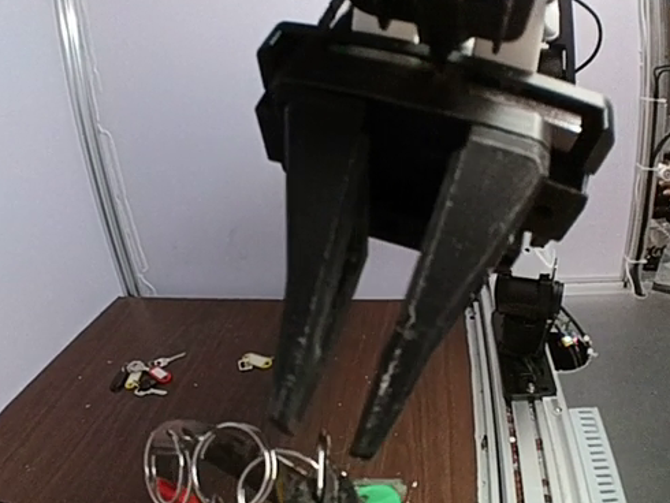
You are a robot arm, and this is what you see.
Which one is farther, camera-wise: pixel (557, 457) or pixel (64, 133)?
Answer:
pixel (64, 133)
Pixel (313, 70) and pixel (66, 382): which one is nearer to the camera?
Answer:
pixel (313, 70)
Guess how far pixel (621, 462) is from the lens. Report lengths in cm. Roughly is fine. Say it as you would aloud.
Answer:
forty centimetres
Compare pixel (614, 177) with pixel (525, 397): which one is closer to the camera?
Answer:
pixel (525, 397)
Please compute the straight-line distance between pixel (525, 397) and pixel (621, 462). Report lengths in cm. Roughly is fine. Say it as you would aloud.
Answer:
fifteen centimetres
